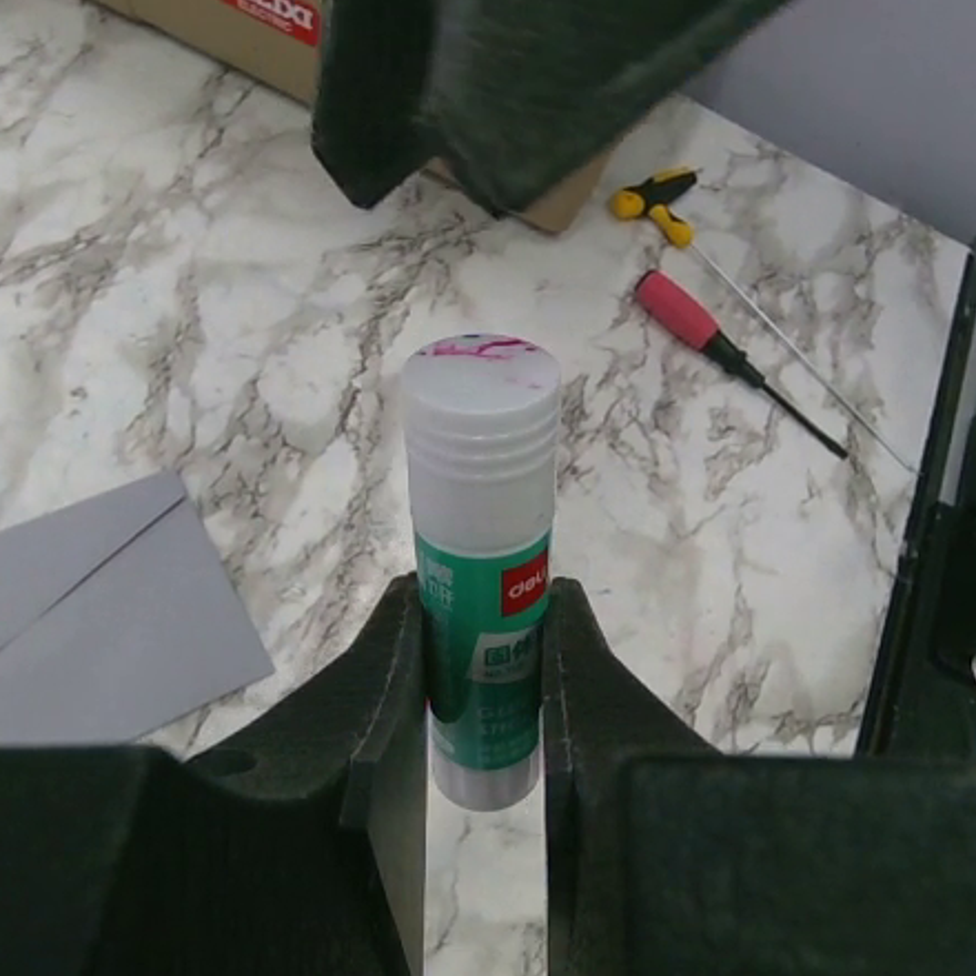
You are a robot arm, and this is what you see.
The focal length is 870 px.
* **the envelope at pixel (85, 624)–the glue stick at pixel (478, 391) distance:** 32.8 cm.
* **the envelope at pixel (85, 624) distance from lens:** 36.5 cm.
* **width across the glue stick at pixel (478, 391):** 1.8 cm.
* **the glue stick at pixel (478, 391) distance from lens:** 10.2 cm.
